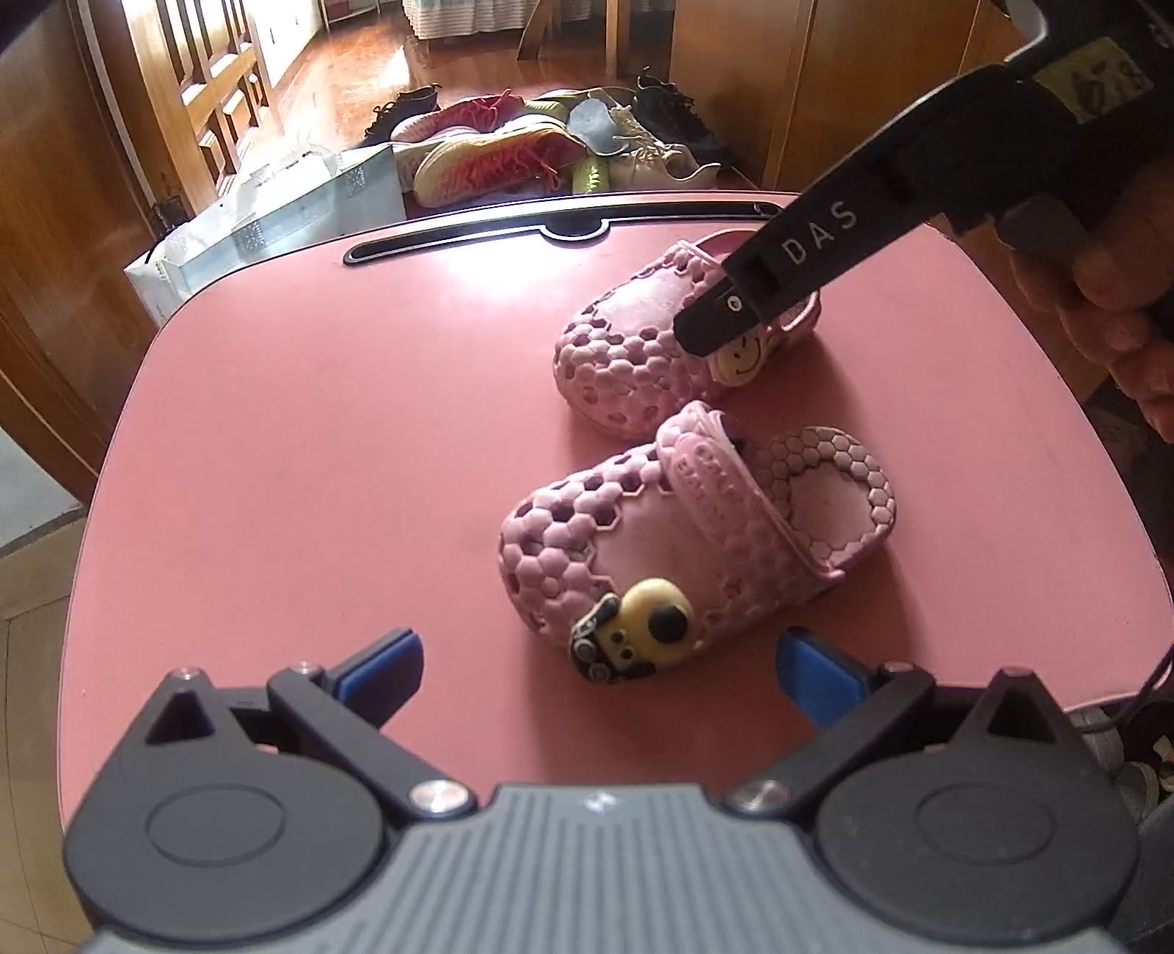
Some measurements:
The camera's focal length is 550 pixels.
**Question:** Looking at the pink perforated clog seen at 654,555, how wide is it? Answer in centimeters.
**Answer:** 6.3cm

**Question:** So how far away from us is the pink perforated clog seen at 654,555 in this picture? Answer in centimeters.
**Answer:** 15.7cm

